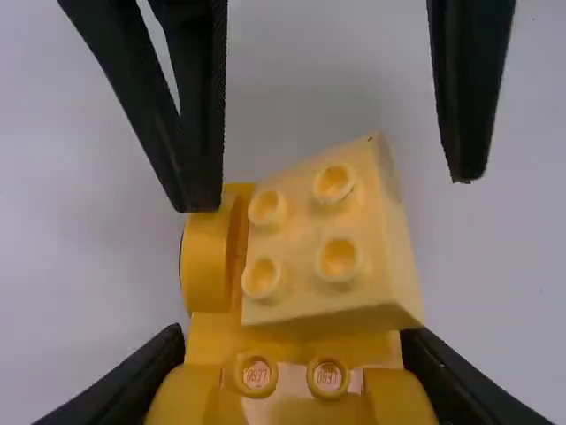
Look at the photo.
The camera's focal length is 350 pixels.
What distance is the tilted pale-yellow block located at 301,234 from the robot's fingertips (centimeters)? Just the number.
3.9
